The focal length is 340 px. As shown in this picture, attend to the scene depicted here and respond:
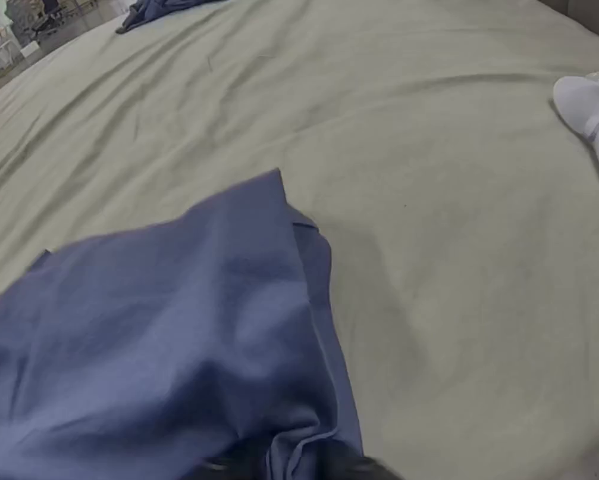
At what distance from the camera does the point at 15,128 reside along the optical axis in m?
0.384

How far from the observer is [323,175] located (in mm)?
198

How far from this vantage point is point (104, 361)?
11.8cm

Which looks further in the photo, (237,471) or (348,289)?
(348,289)

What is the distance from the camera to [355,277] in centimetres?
15.4

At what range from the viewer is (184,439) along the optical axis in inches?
4.00

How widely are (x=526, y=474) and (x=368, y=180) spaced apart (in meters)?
0.166

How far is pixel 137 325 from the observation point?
128mm

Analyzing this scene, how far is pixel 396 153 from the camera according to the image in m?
0.203

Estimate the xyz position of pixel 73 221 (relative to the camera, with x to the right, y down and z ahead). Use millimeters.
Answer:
(-163, -20, 212)

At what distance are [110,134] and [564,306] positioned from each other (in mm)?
358

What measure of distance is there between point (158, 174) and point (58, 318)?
12.2 cm

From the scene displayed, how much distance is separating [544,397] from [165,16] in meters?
0.772

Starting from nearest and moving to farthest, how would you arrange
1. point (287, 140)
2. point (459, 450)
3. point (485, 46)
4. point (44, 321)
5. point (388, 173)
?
1. point (459, 450)
2. point (44, 321)
3. point (388, 173)
4. point (287, 140)
5. point (485, 46)

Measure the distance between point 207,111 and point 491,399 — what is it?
10.73 inches

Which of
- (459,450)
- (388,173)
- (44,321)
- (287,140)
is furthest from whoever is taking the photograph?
(287,140)

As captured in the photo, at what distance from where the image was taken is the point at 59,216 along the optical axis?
219 mm

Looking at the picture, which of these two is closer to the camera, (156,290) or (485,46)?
(156,290)

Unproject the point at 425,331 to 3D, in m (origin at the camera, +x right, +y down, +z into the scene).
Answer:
(0.054, 0.037, 0.134)

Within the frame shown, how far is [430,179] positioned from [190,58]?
0.314 metres

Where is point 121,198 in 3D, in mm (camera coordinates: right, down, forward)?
(-123, -33, 216)

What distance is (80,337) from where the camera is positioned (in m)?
0.126

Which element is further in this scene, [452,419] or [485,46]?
[485,46]
